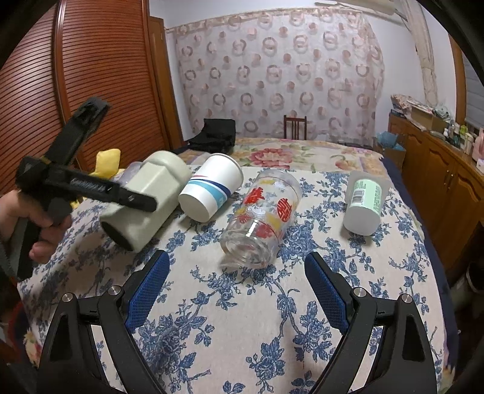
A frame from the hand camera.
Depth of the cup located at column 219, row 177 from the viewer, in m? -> Around 0.247 m
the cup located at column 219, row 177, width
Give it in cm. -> Around 5.6 cm
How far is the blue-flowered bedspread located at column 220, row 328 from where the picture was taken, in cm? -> Around 13.3 cm
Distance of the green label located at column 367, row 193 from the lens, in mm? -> Around 183 mm
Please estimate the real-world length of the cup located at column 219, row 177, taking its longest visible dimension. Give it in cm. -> Around 10.2 cm
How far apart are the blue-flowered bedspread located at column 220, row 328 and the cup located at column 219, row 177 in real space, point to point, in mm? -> Around 182 mm
